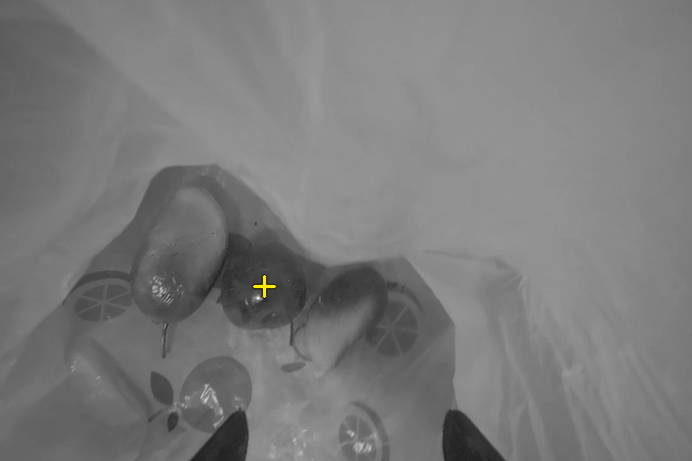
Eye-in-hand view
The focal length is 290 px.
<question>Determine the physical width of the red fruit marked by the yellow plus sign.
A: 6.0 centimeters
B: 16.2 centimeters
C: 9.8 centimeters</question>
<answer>A</answer>
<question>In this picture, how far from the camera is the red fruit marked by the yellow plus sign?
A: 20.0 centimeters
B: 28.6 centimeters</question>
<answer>A</answer>
